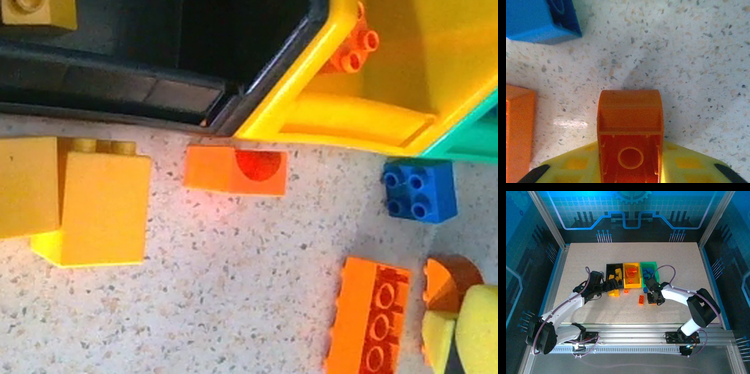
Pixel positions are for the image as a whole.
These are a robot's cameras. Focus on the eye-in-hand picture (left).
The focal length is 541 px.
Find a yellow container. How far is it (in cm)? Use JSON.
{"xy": [433, 17], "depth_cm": 26.9}
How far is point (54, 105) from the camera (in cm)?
17.6
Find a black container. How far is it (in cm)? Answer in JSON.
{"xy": [87, 79], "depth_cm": 17.3}
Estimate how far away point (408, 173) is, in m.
0.30
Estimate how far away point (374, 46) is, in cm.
24.3
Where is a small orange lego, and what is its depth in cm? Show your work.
Pixel: (235, 168)
Opposite edges: (184, 165), (287, 175)
Size in the image = √((287 - 184)² + (175 - 165)²) = 103 px
Actual size ≈ 4.5 cm
Depth = focal length · actual size / size in the image = 541 · 4.5 / 103 = 23.6 cm
